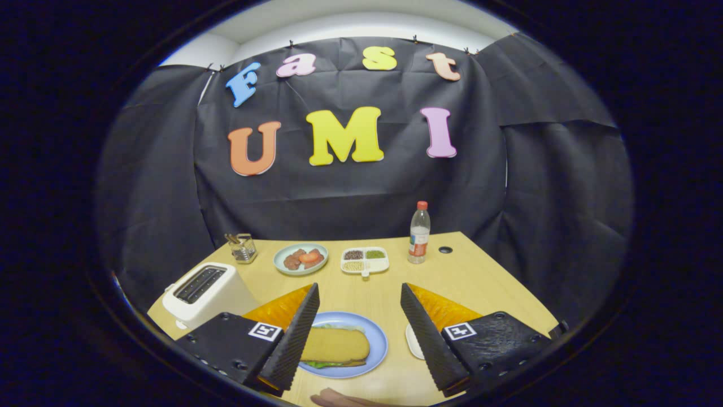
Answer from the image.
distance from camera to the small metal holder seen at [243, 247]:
21.7 in
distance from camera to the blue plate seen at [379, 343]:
9.7 in
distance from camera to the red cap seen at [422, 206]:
20.5 in
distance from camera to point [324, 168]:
33.0 in
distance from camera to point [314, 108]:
29.6 in
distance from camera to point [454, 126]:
30.5 in
